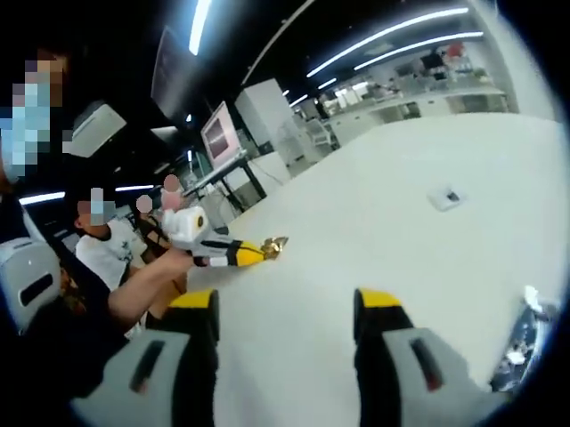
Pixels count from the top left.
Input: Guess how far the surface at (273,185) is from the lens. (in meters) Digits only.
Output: 2.187
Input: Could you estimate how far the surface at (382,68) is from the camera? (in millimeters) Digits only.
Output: 3292
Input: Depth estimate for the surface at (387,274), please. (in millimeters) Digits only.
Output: 180
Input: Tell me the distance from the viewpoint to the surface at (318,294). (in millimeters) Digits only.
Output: 208
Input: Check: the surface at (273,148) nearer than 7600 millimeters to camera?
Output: Yes.
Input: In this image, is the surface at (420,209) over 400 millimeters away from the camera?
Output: No.
